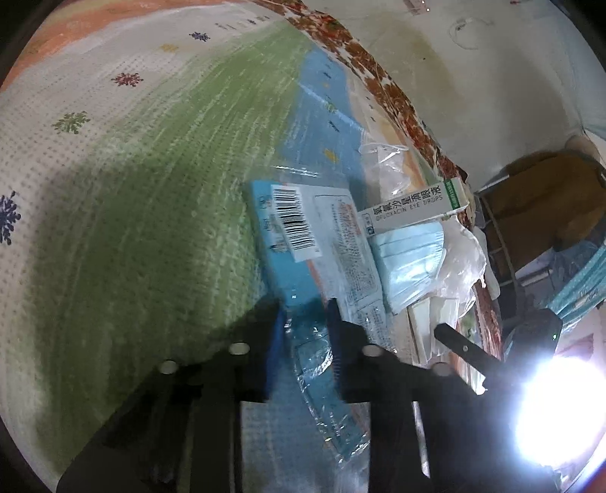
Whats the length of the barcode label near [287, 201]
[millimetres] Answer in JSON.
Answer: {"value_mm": 46}
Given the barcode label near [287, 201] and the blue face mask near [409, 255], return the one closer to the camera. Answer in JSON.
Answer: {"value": "barcode label"}
